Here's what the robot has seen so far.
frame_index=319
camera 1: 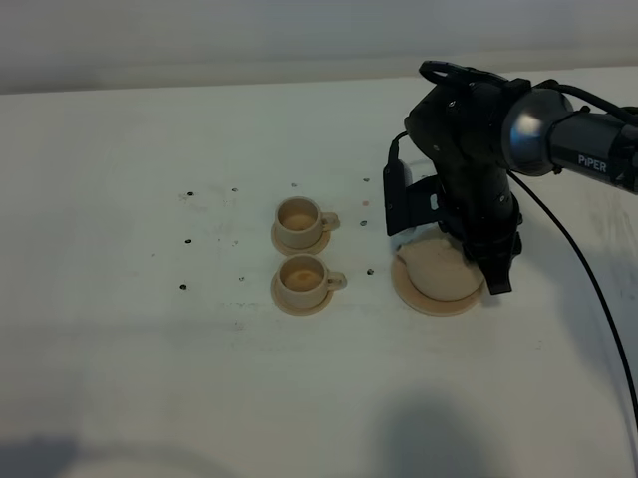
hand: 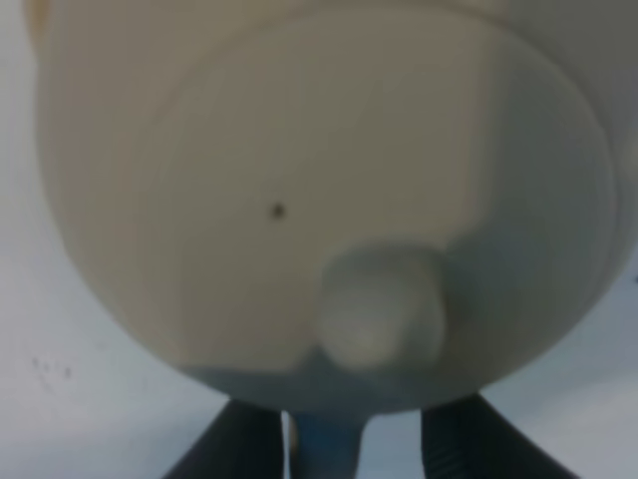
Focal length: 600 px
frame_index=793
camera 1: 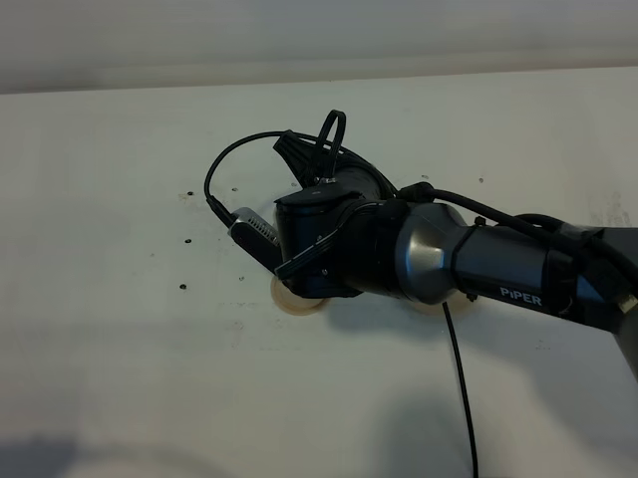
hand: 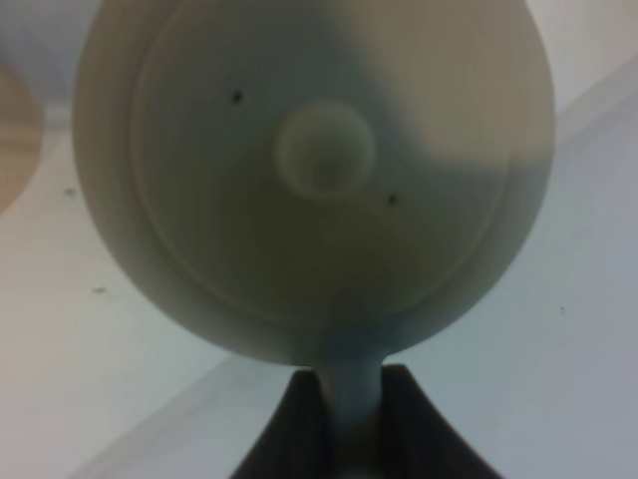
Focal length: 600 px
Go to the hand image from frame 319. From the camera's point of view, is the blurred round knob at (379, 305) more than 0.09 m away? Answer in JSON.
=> {"answer": false}
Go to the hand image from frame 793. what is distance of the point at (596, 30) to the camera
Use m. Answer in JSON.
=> {"answer_m": 0.31}
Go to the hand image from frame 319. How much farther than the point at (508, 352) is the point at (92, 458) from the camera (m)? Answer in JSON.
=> {"answer_m": 0.13}
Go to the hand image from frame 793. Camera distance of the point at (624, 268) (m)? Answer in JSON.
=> {"answer_m": 0.42}
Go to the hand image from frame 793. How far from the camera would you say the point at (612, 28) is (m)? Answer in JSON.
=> {"answer_m": 0.31}
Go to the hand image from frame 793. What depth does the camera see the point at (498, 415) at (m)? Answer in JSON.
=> {"answer_m": 0.45}
